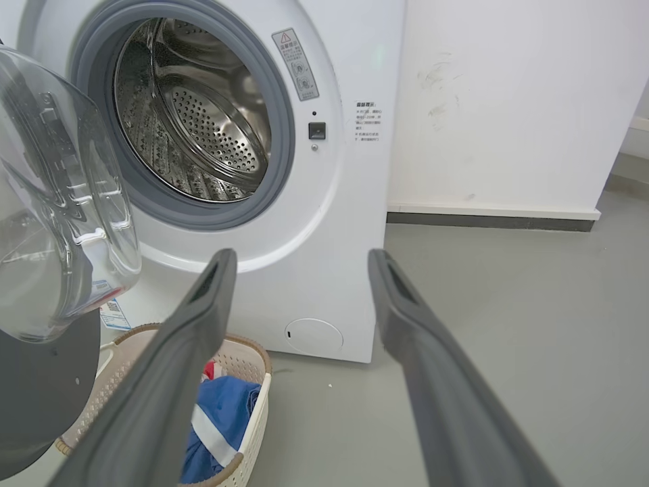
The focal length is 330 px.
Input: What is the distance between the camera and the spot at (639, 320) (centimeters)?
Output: 79.4 centimeters from the camera.
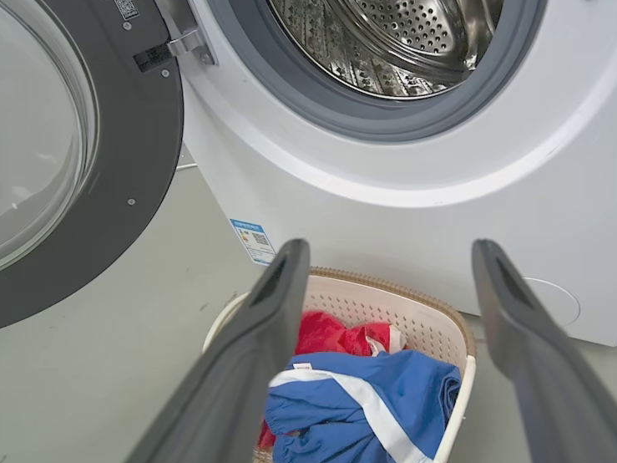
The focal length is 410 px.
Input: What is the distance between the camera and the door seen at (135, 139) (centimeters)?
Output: 48.9 centimeters from the camera.
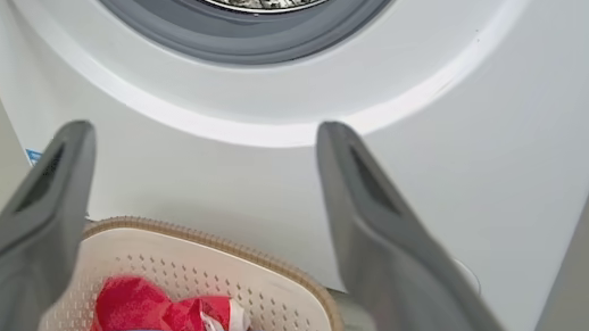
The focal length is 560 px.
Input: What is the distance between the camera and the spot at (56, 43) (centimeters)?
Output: 54.8 centimeters from the camera.
